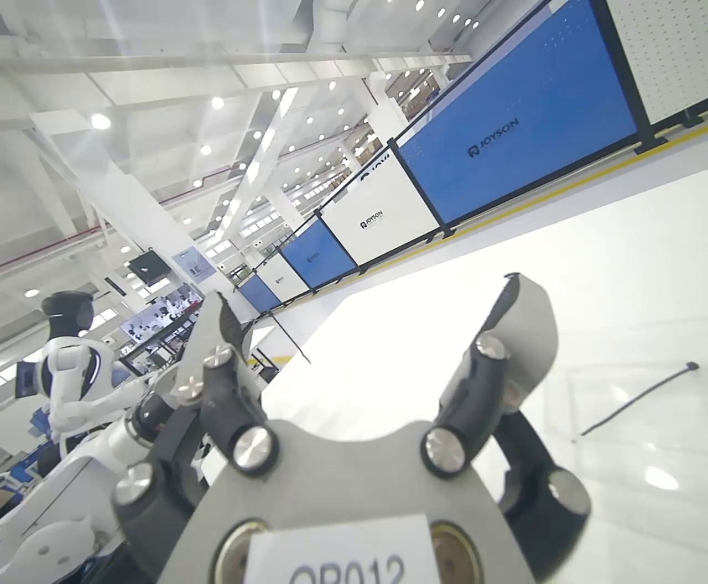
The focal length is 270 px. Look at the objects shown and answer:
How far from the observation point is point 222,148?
4.786 m

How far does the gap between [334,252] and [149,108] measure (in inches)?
127.18

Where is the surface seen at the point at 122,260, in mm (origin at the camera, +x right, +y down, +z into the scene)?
(-4525, -324, 4698)

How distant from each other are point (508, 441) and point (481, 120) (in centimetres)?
236.6

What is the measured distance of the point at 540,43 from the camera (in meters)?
1.520

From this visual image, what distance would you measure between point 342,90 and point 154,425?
671.2 centimetres

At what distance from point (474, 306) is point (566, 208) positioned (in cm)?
171.7

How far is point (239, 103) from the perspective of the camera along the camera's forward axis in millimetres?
4266

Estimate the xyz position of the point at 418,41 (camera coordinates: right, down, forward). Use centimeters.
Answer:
(133.8, -524.1, 554.9)

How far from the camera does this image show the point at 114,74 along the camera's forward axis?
2.971m

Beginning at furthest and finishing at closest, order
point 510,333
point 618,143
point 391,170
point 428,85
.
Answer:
point 428,85 → point 391,170 → point 618,143 → point 510,333

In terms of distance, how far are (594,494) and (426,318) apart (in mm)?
303

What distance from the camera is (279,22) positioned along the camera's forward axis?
12.169 feet

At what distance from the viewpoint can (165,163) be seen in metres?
4.273

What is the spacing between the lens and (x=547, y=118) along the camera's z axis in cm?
171.2

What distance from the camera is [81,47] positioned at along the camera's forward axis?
257.4cm

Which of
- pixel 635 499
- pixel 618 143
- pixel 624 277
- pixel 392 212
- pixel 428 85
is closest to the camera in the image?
pixel 635 499

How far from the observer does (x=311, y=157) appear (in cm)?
586.0

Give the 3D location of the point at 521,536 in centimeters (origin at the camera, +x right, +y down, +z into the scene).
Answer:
(3.6, 5.8, 5.5)

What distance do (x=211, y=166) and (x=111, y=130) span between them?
1.722 metres

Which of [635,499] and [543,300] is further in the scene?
[635,499]

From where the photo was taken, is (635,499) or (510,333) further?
(635,499)

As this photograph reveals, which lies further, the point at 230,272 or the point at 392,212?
the point at 230,272
